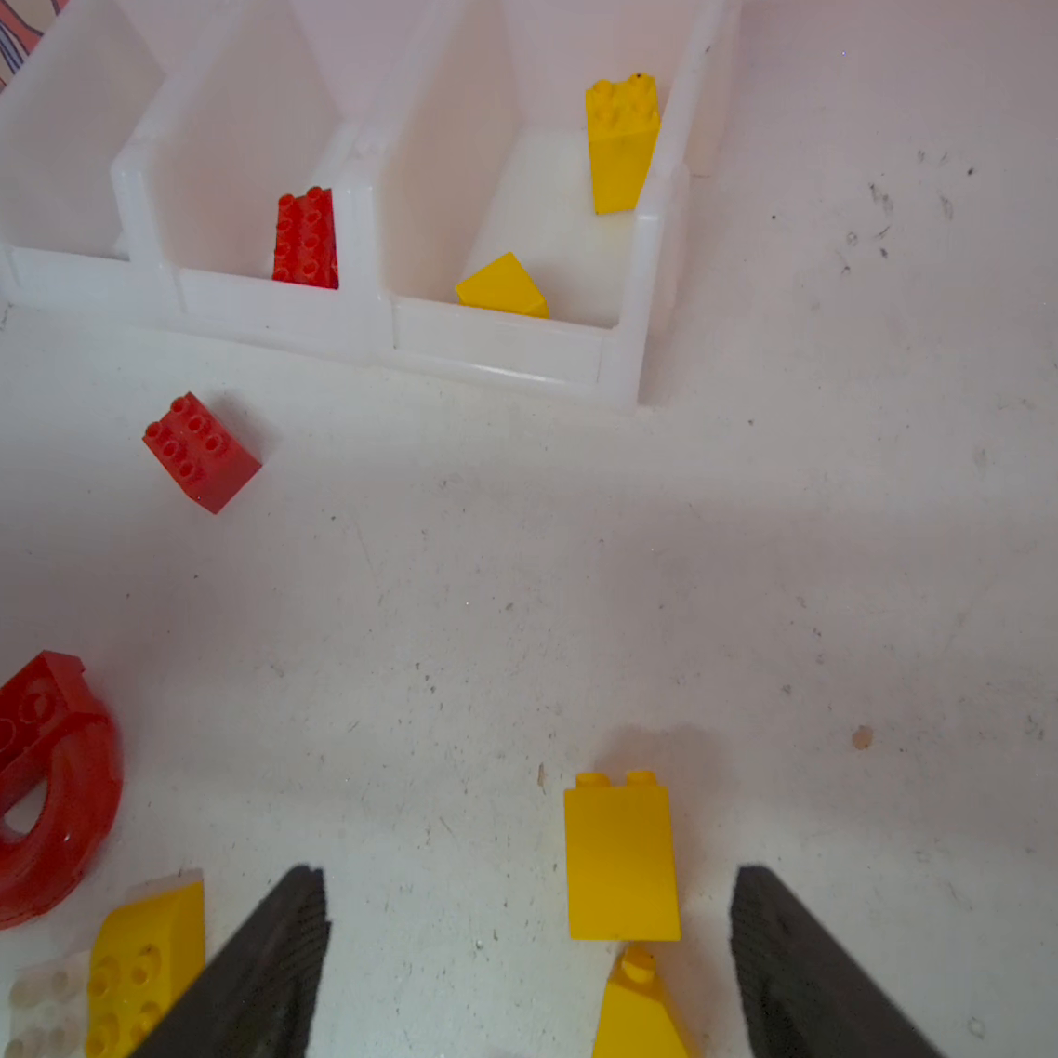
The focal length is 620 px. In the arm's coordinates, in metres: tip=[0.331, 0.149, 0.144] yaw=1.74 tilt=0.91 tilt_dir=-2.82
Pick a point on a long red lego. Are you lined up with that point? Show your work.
Long red lego: pixel (210, 464)
Where the gripper would land, going straight down: (595, 879)
Offset right in the picture ~ -0.174 m
Offset up in the picture ~ 0.161 m
Picture right, in the arm's axes = (cos(yaw), sin(yaw)) = (cos(1.74), sin(1.74)) = (-0.168, 0.986)
Picture up, in the arm's axes = (-sin(yaw), cos(yaw)) = (-0.986, -0.168)
Move = offset right * picture right + offset up * picture up = -0.174 * (-0.168, 0.986) + 0.161 * (-0.986, -0.168) = (-0.130, -0.199) m
Target = tip + move = (0.331, 0.149) + (-0.130, -0.199) = (0.201, -0.050) m
Distance to move = sqrt((-0.130)**2 + (-0.199)**2) = 0.238 m
Lined up (within 0.02 m)? 0.238 >= 0.02, so no
